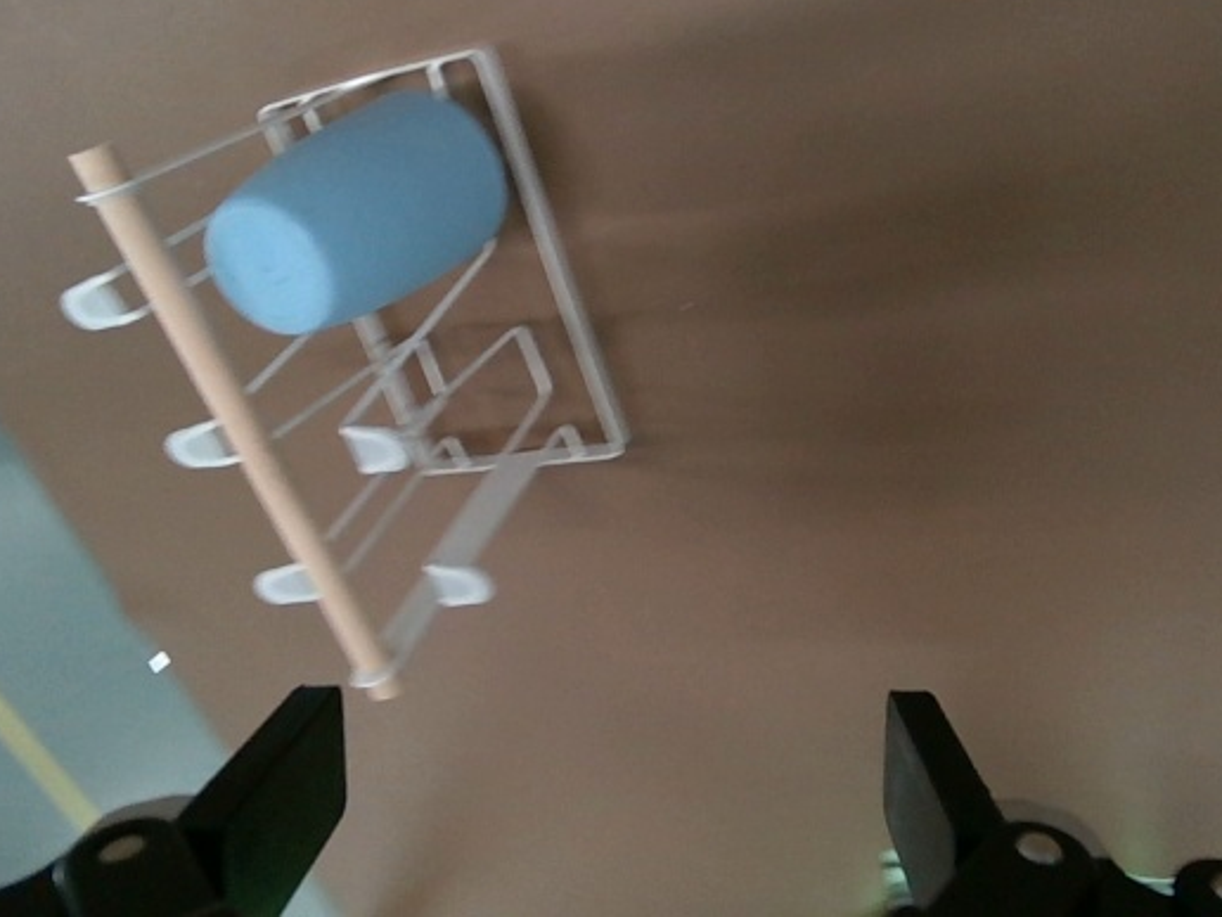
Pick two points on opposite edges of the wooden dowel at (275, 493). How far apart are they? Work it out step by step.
Physical size ≈ 25.1 cm
Endpoints: (83, 150), (390, 698)
Size in the image = √((390 − 83)² + (698 − 150)²) = 628 px
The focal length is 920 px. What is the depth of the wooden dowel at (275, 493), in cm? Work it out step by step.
Distance from the camera = focal length × physical size ÷ size in the image = 920 × 25.1 ÷ 628 = 36.8 cm
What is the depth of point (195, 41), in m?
0.461
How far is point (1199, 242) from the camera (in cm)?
38.6
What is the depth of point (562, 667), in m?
0.632
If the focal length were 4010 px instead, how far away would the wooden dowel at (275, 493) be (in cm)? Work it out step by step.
Distance from the camera = focal length × physical size ÷ size in the image = 4010 × 25.1 ÷ 628 = 160.3 cm
